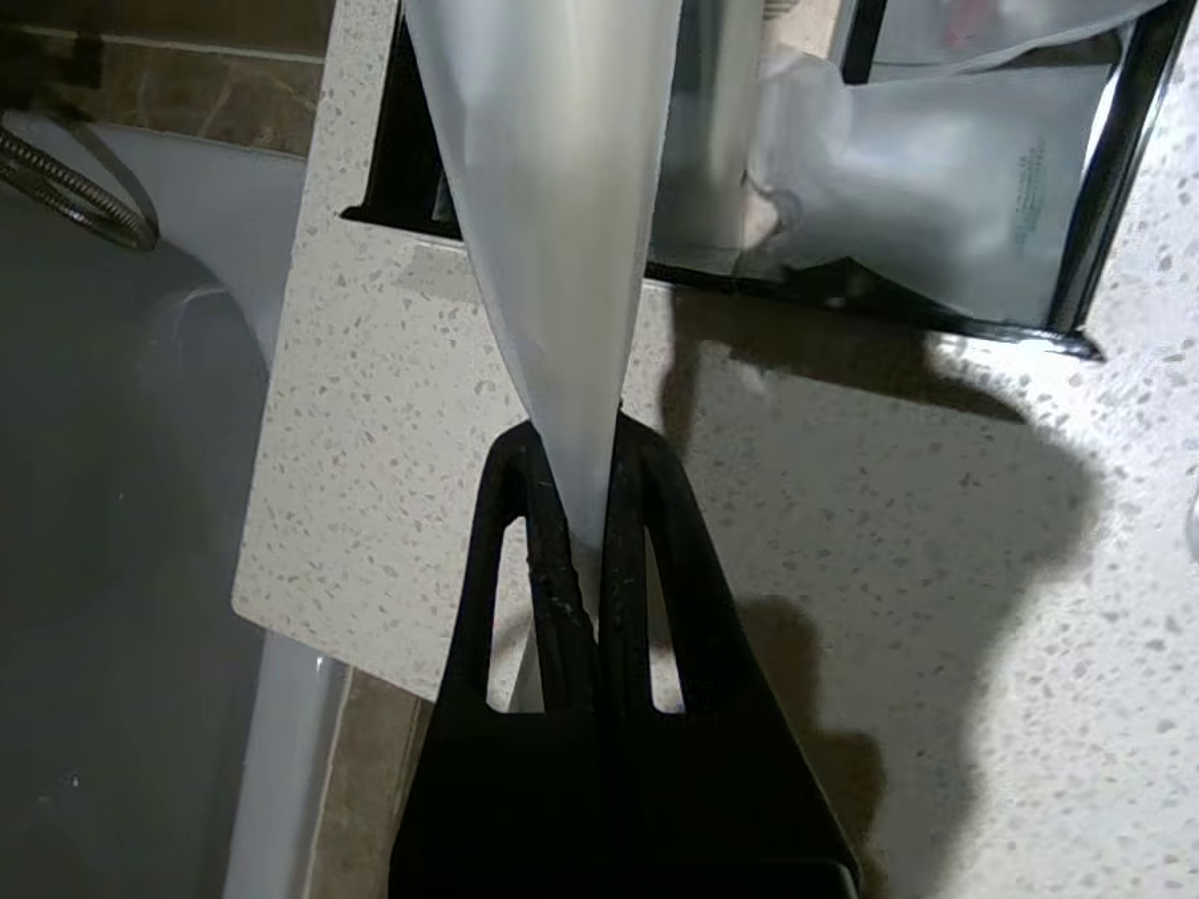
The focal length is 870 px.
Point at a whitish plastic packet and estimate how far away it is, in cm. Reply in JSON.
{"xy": [550, 203], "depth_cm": 10.4}
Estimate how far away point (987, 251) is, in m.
0.22
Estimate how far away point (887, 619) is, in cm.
27.0
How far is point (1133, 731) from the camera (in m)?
0.24
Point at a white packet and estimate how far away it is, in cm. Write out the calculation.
Pixel: (915, 174)
Edges: (752, 154), (1076, 197)
Size in pixels = sqrt((1076 - 752)^2 + (197 - 154)^2) = 327 px
Actual size ≈ 8.2 cm
Depth = focal length * actual size / size in pixels = 870 * 8.2 / 327 = 21.8 cm
